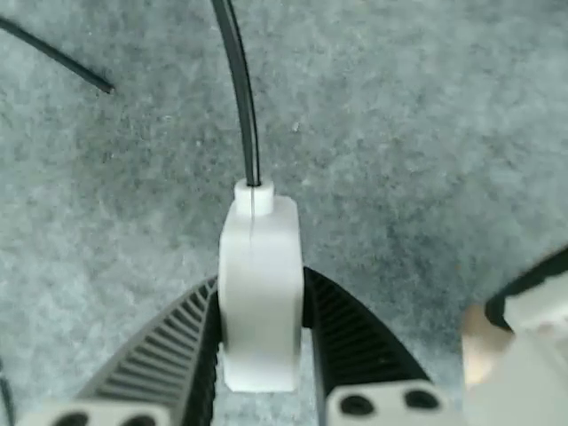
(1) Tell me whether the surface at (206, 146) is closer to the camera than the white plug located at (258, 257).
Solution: no
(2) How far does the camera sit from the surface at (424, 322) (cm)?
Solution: about 17 cm
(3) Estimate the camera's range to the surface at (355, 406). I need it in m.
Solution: about 0.07 m
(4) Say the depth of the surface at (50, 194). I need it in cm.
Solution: about 17 cm
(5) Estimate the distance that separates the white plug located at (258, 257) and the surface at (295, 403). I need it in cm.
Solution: about 11 cm
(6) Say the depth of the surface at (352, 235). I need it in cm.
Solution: about 16 cm
